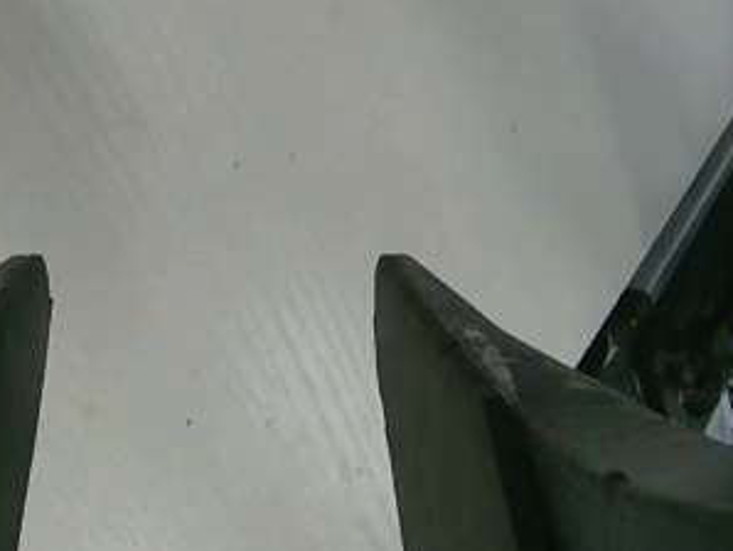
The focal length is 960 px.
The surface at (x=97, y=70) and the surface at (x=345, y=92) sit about 84 millimetres from each other.
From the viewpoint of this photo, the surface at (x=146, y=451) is 233 millimetres away.
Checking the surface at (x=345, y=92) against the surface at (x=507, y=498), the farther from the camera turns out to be the surface at (x=345, y=92).
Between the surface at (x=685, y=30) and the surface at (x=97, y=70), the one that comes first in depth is the surface at (x=97, y=70).
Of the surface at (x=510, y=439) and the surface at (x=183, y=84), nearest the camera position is the surface at (x=510, y=439).
